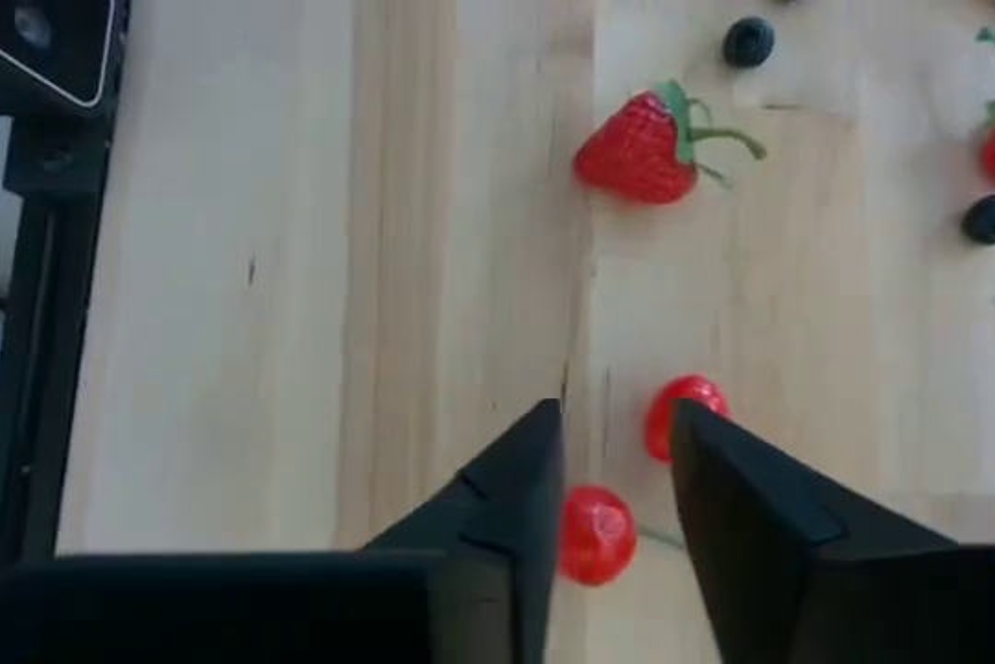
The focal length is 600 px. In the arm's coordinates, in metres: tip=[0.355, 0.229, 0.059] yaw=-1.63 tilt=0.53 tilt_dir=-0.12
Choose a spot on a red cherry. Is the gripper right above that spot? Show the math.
Red cherry: pixel (597, 535)
Going straight down, the gripper lands at: (598, 430)
Error right in the image: about -0.001 m
Error up in the image: about -0.027 m
Image right, in the arm's axes = (cos(yaw), sin(yaw)) = (cos(-1.63), sin(-1.63)) = (-0.059, -0.998)
Image up, in the arm's axes = (-sin(yaw), cos(yaw)) = (0.998, -0.059)
Move = error right * image right + error up * image up = -0.001 * (-0.059, -0.998) + (-0.027) * (0.998, -0.059) = (-0.027, 0.003) m
Target = tip + move = (0.355, 0.229) + (-0.027, 0.003) = (0.328, 0.232) m
Length of the move = sqrt((-0.027)^2 + 0.003^2) = 0.027 m
Lined up (within 0.02 m)? 0.027 >= 0.02, so no
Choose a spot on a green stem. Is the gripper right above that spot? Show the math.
Green stem: pixel (986, 35)
Going straight down, the gripper lands at: (598, 430)
Error right in the image: about 0.136 m
Error up in the image: about 0.134 m
Image right, in the arm's axes = (cos(yaw), sin(yaw)) = (cos(-1.63), sin(-1.63)) = (-0.059, -0.998)
Image up, in the arm's axes = (-sin(yaw), cos(yaw)) = (0.998, -0.059)
Move = error right * image right + error up * image up = 0.136 * (-0.059, -0.998) + 0.134 * (0.998, -0.059) = (0.126, -0.144) m
Target = tip + move = (0.355, 0.229) + (0.126, -0.144) = (0.481, 0.085) m
Length of the move = sqrt(0.126^2 + (-0.144)^2) = 0.191 m
Lined up (within 0.02 m)? 0.191 >= 0.02, so no
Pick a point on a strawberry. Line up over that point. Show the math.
Strawberry: pixel (634, 159)
Going straight down, the gripper lands at: (598, 430)
Error right in the image: about 0.009 m
Error up in the image: about 0.072 m
Image right, in the arm's axes = (cos(yaw), sin(yaw)) = (cos(-1.63), sin(-1.63)) = (-0.059, -0.998)
Image up, in the arm's axes = (-sin(yaw), cos(yaw)) = (0.998, -0.059)
Move = error right * image right + error up * image up = 0.009 * (-0.059, -0.998) + 0.072 * (0.998, -0.059) = (0.071, -0.013) m
Target = tip + move = (0.355, 0.229) + (0.071, -0.013) = (0.426, 0.216) m
Length of the move = sqrt(0.071^2 + (-0.013)^2) = 0.072 m
Already lined up (within 0.02 m)? 0.072 >= 0.02, so no
